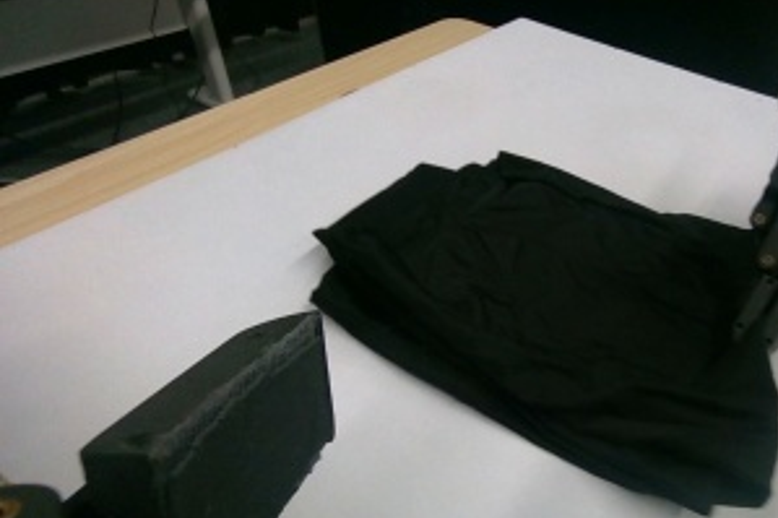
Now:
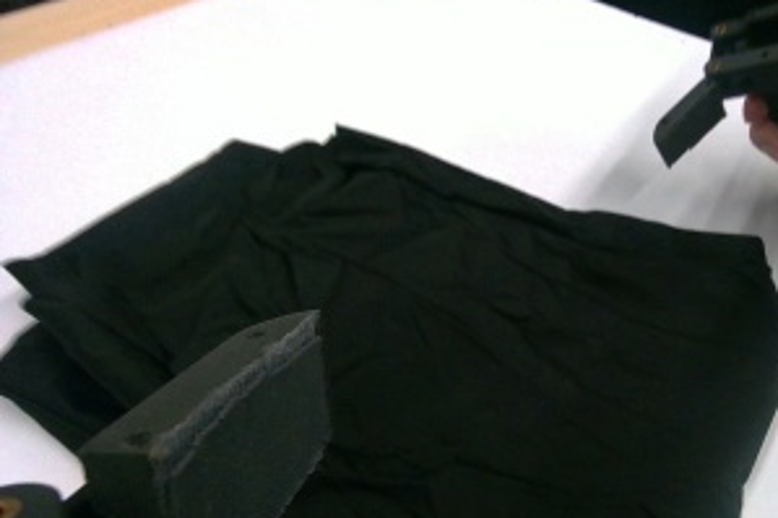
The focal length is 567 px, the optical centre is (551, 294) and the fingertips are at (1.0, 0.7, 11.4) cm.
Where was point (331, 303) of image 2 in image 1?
[517, 260]
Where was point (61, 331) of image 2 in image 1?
[354, 268]
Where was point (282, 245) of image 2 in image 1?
[474, 228]
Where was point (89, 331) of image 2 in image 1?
[373, 268]
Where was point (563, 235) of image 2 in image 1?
[664, 228]
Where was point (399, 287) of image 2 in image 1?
[558, 256]
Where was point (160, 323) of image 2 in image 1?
[412, 268]
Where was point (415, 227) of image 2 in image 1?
[562, 218]
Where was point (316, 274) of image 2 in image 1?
[501, 244]
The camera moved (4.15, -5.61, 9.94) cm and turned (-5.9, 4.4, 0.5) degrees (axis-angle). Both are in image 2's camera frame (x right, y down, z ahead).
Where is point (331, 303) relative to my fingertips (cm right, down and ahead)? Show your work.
Match in image 1: (517, 260)
Lens distortion: small
Corrected for the turn = (517, 260) rotated by (5.9, -4.4, -0.5) degrees = (472, 201)
Shift in x = 472 - 331 = 141 px
Pixels from centre = 472 - 551 = -79 px
Depth = (focal length * move right - pixels from centre * move ahead) / shift = (567 * 4.15 - (-79) * 9.94) / 141 = (2353.05 - (-785.26)) / 141 = 3138.31 / 141 = 22.3 cm
Right of the camera = (x - centre x) * depth / focal length = (331 - 551) * 22.3 / 567 = -8.7 cm
Down from the camera = (y - centre y) * depth / focal length = (303 - 294) * 22.3 / 567 = 0.4 cm
Offset = (right, down, depth) - fingertips = (-8.7, 0.4, 22.3) - (1.0, 0.7, 11.4) = (-9.7, -0.3, 10.9) cm
Would closing now pinch that exact spot? no
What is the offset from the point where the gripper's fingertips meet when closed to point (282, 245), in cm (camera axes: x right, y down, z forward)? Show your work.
Match in image 1: (474, 228)
Lens distortion: small
Corrected for the turn = (474, 228) rotated by (5.9, -4.4, -0.5) degrees = (426, 167)
Shift in x = 426 - 282 = 144 px
Pixels from centre = 426 - 551 = -125 px
Depth = (focal length * move right - pixels from centre * move ahead) / shift = (567 * 4.15 - (-125) * 9.94) / 144 = (2353.05 - (-1242.5)) / 144 = 3595.55 / 144 = 25.0 cm
Right of the camera = (x - centre x) * depth / focal length = (282 - 551) * 25.0 / 567 = -11.9 cm
Down from the camera = (y - centre y) * depth / focal length = (245 - 294) * 25.0 / 567 = -2.2 cm
Offset = (right, down, depth) - fingertips = (-11.9, -2.2, 25.0) - (1.0, 0.7, 11.4) = (-12.9, -2.9, 13.6) cm
Would closing now pinch that exact spot? no
